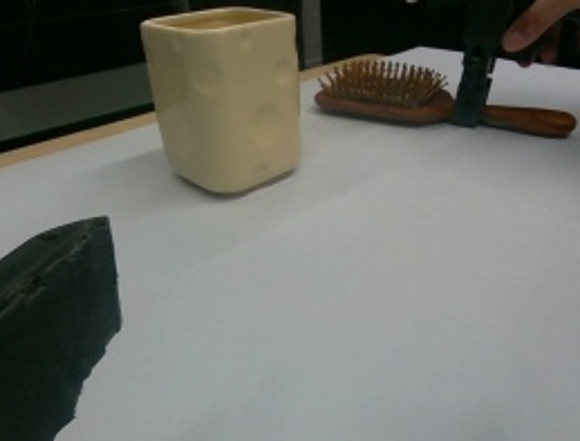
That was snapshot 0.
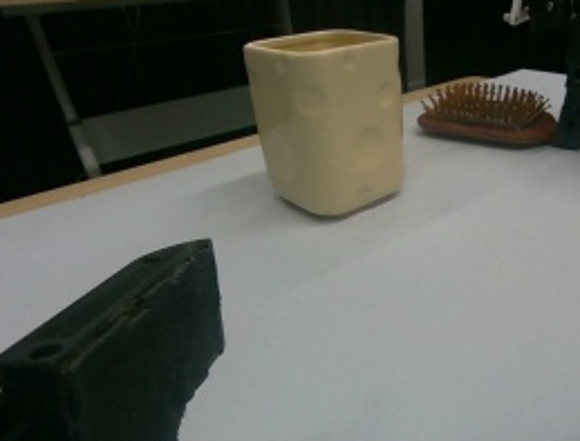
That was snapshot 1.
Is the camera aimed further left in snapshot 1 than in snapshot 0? Yes
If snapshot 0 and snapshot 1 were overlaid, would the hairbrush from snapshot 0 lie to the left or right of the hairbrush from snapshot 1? Left
